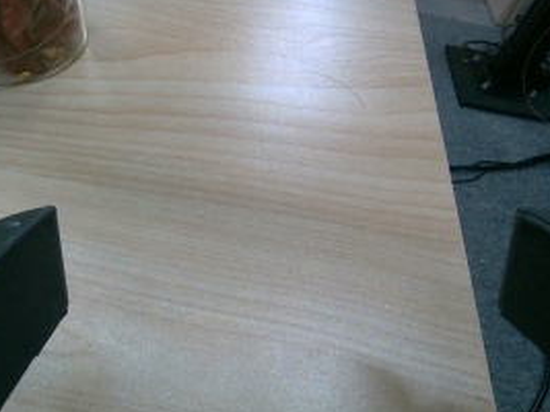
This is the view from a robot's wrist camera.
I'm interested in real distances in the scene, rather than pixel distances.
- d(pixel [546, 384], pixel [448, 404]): 90 centimeters
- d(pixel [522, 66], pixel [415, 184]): 136 centimeters
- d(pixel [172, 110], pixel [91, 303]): 8 centimeters
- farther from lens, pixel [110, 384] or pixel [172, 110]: Pixel [172, 110]
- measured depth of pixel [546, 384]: 85 centimeters
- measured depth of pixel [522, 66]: 129 centimeters
